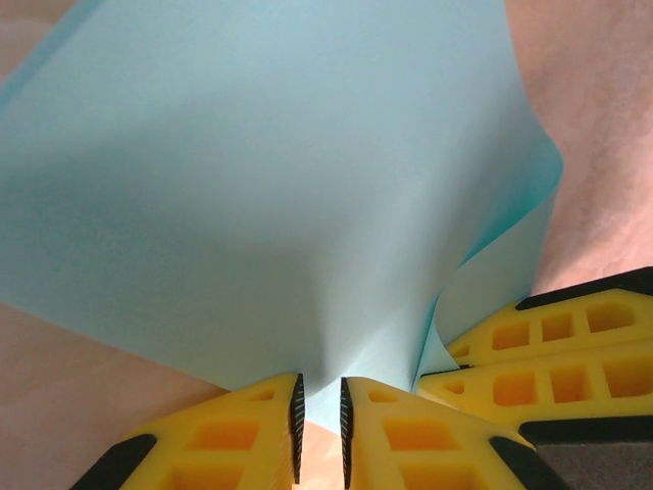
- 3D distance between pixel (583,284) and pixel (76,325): 12.4 cm
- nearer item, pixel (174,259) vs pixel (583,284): pixel (174,259)
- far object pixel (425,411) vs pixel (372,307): pixel (372,307)
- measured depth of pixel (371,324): 10.2 cm
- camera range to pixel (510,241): 12.5 cm
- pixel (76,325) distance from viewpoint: 6.4 cm
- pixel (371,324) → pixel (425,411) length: 3.3 cm
